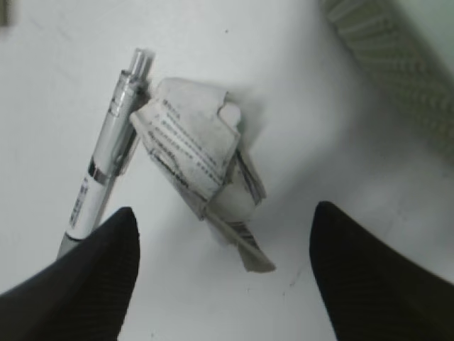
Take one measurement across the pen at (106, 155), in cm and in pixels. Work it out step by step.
True size ≈ 1.6 cm
Opposite edges: (94, 151), (127, 163)
Size in the image = √((127 - 94)² + (163 - 151)²) = 35 px
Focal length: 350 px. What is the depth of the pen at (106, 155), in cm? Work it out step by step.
Depth = focal length · true size / size in the image = 350 · 1.6 / 35 = 16.0 cm
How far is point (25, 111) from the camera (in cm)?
16.6
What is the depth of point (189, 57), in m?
0.155
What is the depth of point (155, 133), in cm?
15.7
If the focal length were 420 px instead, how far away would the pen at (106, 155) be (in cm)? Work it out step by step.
Depth = focal length · true size / size in the image = 420 · 1.6 / 35 = 19.2 cm
